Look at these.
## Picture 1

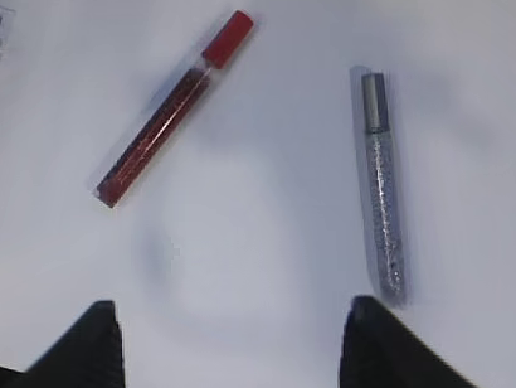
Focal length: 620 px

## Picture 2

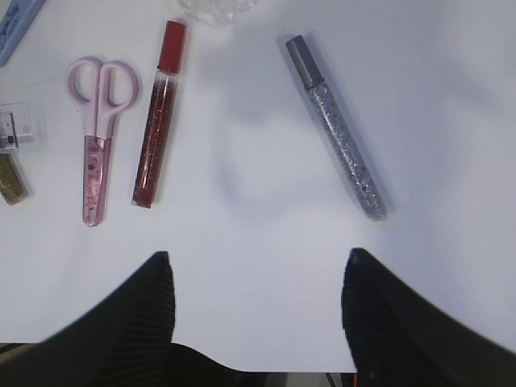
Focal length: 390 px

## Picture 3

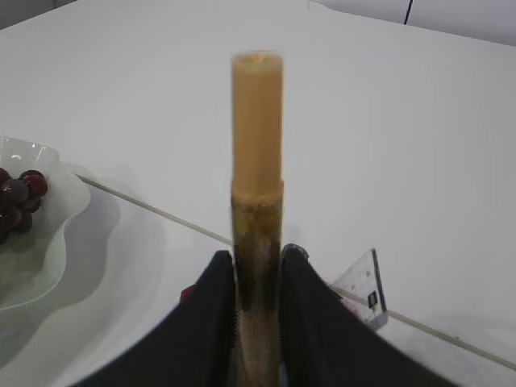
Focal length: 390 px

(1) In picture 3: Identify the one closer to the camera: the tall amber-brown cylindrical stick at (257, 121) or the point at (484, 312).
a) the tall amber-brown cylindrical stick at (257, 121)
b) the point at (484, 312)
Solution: a) the tall amber-brown cylindrical stick at (257, 121)
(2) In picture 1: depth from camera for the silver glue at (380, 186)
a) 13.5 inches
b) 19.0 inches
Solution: a) 13.5 inches
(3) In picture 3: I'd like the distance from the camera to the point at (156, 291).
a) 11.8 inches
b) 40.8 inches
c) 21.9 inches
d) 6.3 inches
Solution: a) 11.8 inches
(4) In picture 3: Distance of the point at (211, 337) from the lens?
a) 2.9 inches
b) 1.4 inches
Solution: a) 2.9 inches
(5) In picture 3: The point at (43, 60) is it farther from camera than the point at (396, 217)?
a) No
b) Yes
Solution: b) Yes
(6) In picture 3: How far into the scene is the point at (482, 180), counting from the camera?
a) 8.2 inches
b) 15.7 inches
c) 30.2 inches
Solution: b) 15.7 inches
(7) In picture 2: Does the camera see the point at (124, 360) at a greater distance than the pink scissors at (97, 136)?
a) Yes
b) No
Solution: b) No
